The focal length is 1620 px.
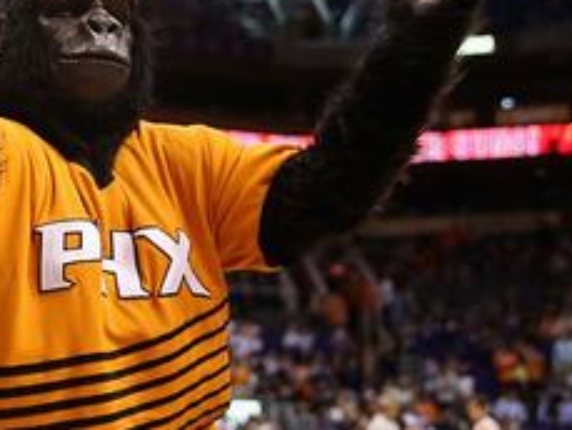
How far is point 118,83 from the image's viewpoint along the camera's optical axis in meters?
2.57

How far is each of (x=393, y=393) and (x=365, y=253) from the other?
39.1 ft

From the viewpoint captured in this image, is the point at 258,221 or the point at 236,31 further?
the point at 236,31

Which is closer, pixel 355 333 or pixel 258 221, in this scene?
pixel 258 221

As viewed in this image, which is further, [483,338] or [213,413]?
[483,338]

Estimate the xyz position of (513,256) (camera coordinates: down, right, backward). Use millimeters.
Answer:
(866, 4680, -33989)

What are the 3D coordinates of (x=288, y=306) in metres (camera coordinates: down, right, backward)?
(1.75, 0.05, -31.09)

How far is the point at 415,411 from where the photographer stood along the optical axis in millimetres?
24254

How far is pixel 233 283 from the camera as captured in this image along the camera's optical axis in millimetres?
30851

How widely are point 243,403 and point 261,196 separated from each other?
19.6m

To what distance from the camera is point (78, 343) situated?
7.65ft

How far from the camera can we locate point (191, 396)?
2.47 metres

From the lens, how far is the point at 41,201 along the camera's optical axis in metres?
2.38

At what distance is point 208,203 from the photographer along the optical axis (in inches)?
106

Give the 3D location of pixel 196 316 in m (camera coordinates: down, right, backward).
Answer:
(0.16, -0.14, -2.52)

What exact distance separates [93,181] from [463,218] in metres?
34.1

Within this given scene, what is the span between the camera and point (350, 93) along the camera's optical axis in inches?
101

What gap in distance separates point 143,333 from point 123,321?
0.13 ft

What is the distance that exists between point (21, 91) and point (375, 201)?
601 mm

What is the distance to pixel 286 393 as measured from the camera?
24.9 m

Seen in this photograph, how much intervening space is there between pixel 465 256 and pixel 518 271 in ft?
5.01
